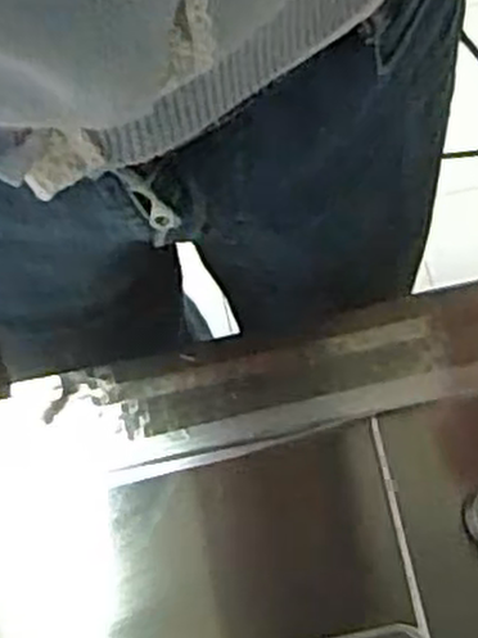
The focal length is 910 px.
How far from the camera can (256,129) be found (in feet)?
1.19

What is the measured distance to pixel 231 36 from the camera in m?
0.27

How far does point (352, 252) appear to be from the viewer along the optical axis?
0.56 metres

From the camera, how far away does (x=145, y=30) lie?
0.25 meters

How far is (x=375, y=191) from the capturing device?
0.52 m

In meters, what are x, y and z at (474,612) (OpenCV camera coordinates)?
(0.184, 0.230, 0.681)

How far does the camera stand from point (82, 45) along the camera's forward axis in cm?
24.6

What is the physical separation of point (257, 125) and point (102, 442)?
22.1 centimetres

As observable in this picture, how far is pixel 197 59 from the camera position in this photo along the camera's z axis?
266 millimetres

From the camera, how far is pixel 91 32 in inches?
9.66

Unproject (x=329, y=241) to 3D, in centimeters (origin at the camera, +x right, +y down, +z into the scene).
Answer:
(5.3, -4.3, 52.7)

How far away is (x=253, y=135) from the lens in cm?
36.5

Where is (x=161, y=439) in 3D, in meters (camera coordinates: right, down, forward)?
(-0.043, 0.068, 0.507)
